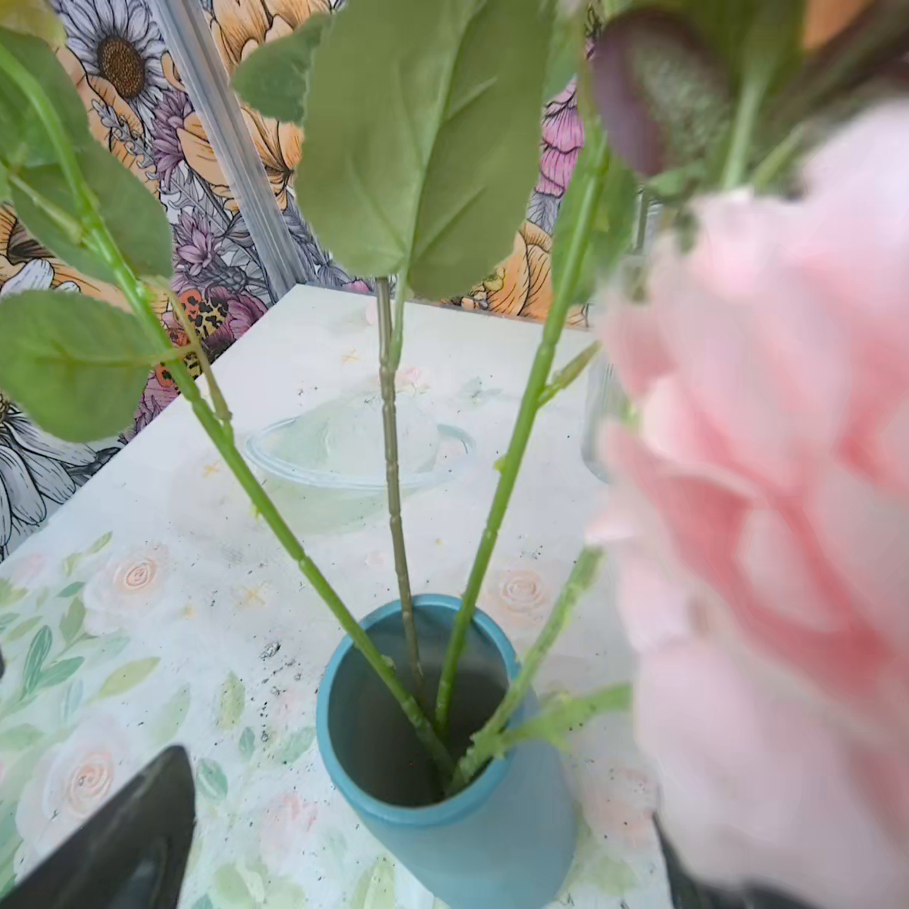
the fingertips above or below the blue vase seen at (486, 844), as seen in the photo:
above
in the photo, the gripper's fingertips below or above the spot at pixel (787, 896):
above
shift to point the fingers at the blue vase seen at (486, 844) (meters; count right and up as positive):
(0.021, -0.107)
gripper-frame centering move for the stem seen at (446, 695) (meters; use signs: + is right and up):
(0.007, -0.078)
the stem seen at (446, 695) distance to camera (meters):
0.205
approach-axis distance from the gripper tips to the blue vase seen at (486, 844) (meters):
0.048
